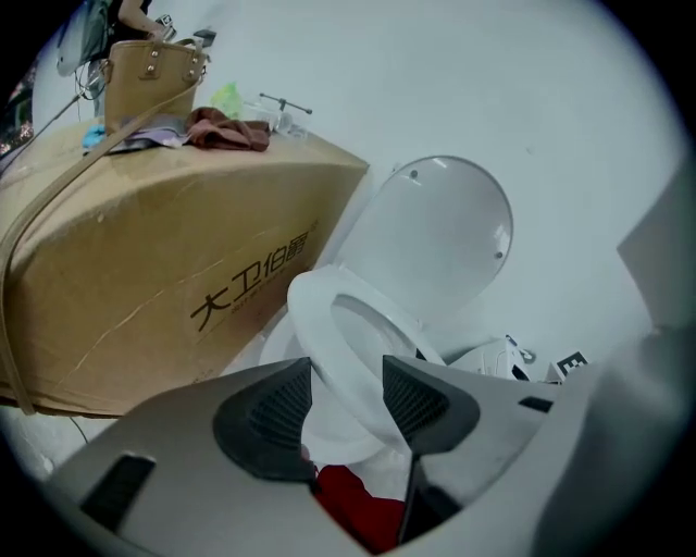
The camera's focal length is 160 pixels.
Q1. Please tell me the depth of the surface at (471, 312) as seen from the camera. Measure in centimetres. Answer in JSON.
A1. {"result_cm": 65.6}

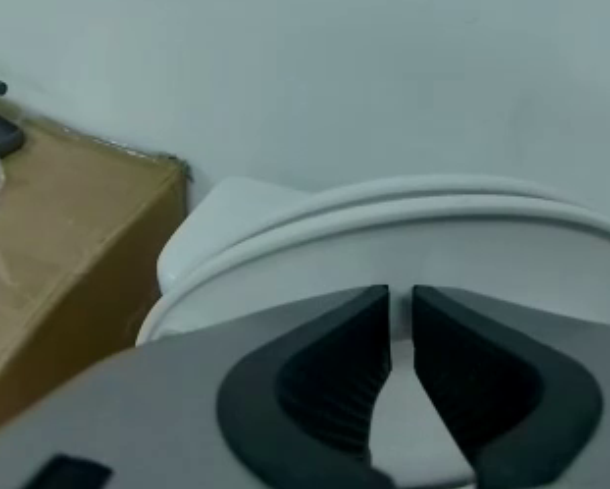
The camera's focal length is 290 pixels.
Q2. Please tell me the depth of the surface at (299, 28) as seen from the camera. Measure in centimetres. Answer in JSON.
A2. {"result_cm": 24.8}

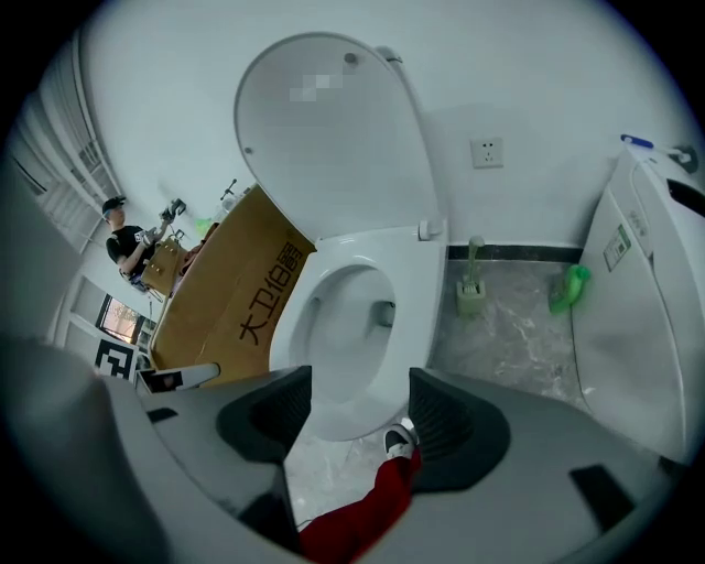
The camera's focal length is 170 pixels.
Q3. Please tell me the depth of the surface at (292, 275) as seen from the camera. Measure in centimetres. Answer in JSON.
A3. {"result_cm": 54.3}

